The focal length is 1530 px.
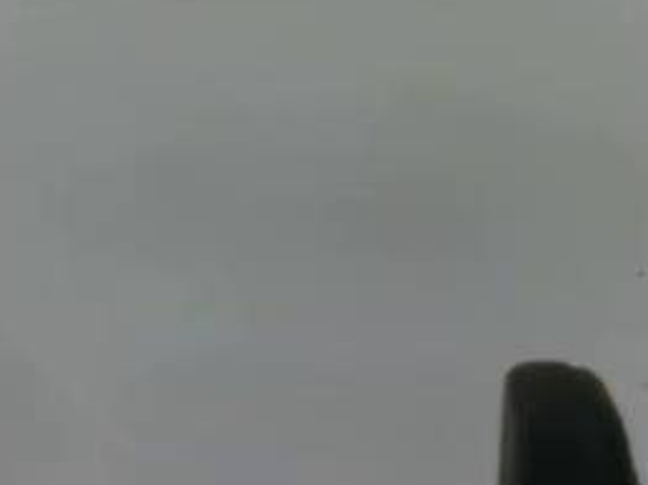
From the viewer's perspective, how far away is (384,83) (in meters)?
0.529

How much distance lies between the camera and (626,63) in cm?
53.0

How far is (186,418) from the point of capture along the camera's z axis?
486 mm

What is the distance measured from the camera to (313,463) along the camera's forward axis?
0.480 m

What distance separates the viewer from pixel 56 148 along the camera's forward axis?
521 millimetres

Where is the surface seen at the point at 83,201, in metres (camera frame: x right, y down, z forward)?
(-0.081, -0.014, 0.514)

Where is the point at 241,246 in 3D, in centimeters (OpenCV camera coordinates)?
(-2.7, 0.1, 50.7)

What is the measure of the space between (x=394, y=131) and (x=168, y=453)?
0.434 ft

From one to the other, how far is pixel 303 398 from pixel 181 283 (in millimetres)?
56

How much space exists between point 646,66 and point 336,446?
6.76 inches

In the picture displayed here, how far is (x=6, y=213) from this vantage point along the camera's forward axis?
20.18 inches

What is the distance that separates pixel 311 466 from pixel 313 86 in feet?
0.435

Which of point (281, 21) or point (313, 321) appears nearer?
point (313, 321)

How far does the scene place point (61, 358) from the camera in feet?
1.620

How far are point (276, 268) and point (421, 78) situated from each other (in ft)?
0.282

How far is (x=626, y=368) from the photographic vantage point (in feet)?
1.607

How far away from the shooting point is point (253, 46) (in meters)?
0.535

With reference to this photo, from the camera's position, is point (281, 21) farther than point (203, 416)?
Yes

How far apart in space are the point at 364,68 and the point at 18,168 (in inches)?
4.86

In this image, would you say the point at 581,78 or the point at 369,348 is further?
the point at 581,78

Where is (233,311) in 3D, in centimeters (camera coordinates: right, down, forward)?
(-2.9, 2.2, 49.9)
